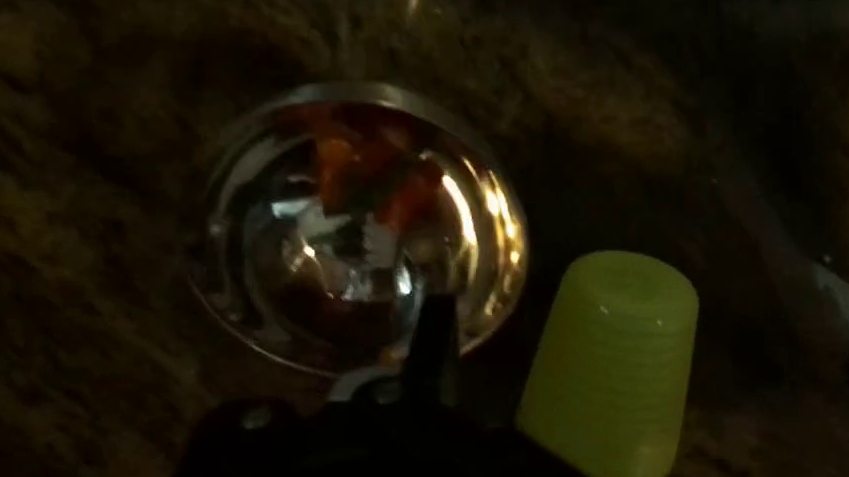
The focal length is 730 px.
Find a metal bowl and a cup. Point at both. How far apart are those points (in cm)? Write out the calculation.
Metal bowl: at (359, 234), depth ≈ 28.8 cm
Cup: at (614, 364), depth ≈ 29.0 cm
Gap in the image plane ≈ 11.3 cm
Depth gap = 29.0 - 28.8 = 0.2 cm
Distance = √(gap in the image plane² + depth gap²) = √(11.3² + 0.2²) = 11.3 cm
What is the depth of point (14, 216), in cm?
31.7
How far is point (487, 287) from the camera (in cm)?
29.4
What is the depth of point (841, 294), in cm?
35.0
